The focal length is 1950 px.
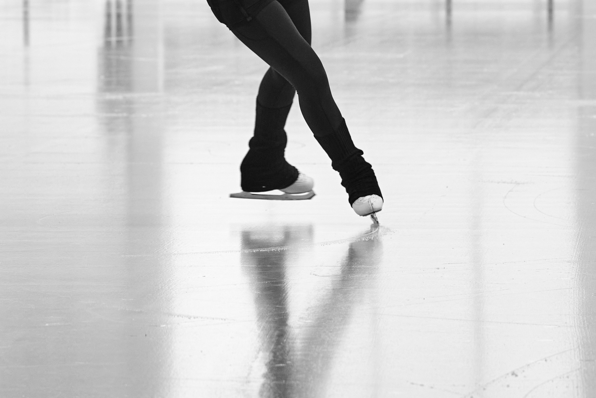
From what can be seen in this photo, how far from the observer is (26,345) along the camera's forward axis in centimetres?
371

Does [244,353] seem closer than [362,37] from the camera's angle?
Yes

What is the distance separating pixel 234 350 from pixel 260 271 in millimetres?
1077

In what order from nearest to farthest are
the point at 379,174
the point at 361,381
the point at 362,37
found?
1. the point at 361,381
2. the point at 379,174
3. the point at 362,37

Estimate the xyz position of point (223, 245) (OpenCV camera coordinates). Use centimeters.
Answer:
(-20, 13, 522)

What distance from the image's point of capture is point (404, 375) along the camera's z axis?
3.43m

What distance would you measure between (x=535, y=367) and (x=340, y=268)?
4.42ft

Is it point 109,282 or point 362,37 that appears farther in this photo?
point 362,37

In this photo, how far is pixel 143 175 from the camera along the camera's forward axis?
6.96 meters

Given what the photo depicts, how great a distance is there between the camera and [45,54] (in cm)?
1620

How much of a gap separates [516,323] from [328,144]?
208 centimetres

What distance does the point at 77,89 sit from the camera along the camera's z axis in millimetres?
12005

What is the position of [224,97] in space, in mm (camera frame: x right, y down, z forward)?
(-421, -583, 11161)

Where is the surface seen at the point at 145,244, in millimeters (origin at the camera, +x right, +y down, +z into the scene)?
(-409, 121, 5221)

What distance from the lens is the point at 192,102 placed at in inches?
424

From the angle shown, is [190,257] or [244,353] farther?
[190,257]

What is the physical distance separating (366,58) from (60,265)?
430 inches

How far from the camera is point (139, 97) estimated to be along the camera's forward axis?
11.1 meters

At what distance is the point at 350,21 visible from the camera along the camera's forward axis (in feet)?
78.4

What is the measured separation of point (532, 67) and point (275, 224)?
8.67m

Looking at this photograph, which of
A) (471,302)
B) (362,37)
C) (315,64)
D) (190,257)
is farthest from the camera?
(362,37)

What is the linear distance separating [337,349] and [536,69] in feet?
34.1

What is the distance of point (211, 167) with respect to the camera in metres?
7.34
